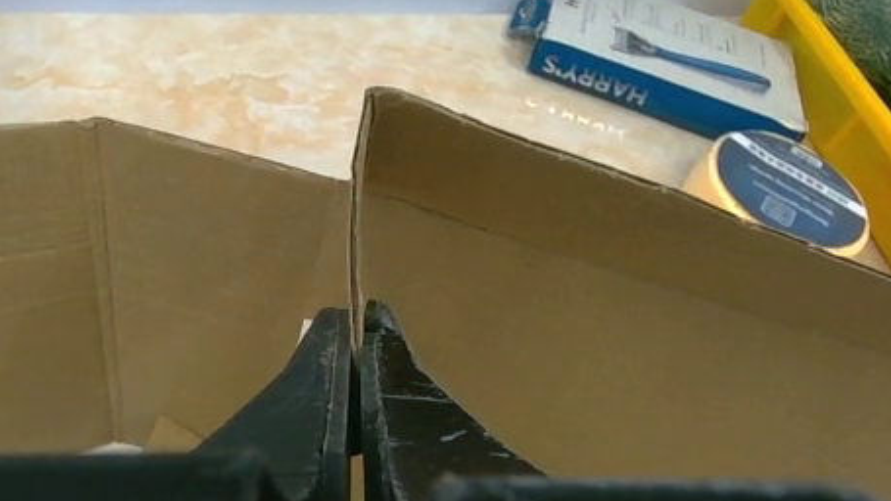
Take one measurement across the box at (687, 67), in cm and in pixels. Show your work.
Physical size ≈ 21.1 cm
Endpoints: (516, 10), (800, 106)
Size in pixels = √((800 - 516)² + (106 - 10)²) = 300 px
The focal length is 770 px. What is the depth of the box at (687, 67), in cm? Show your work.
Depth = focal length × physical size / size in pixels = 770 × 21.1 / 300 = 54.2 cm
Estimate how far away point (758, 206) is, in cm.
44.2
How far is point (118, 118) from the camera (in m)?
0.440
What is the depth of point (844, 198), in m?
0.464
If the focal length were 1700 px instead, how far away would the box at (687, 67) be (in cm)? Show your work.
Depth = focal length × physical size / size in pixels = 1700 × 21.1 / 300 = 119.6 cm
